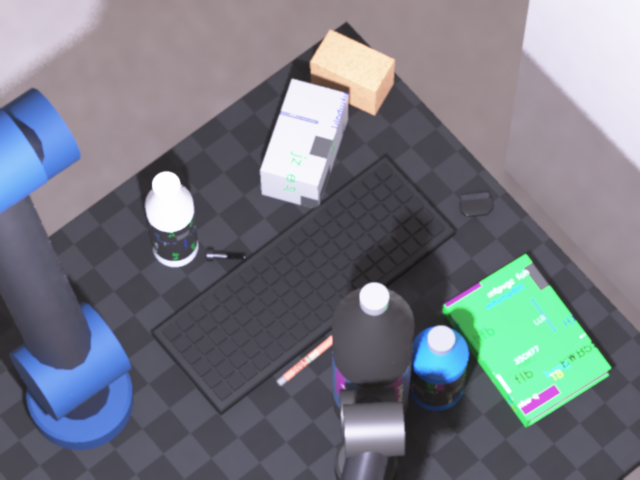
Q1. Depth to the spot at pixel x=118, y=409, please.
A1. 2.70 m.

Q2. Find the distance between the bolt @ x=221, y=255 and the camera.
A2. 2.80 m.

Q3. the depth at the spot at pixel x=527, y=287?
A3. 2.77 m.

Q4. Compare the box @ x=353, y=71 with the spot at pixel x=271, y=55: which one is closer to the camera?
A4. The box @ x=353, y=71.

